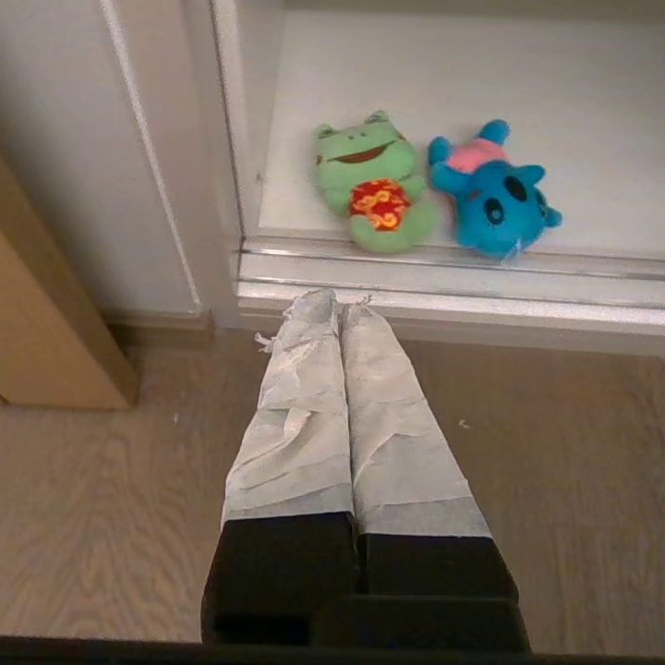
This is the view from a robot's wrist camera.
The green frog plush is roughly five inches across.
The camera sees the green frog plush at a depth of twenty-eight inches.
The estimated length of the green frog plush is seven inches.
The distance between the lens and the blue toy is twenty-seven inches.
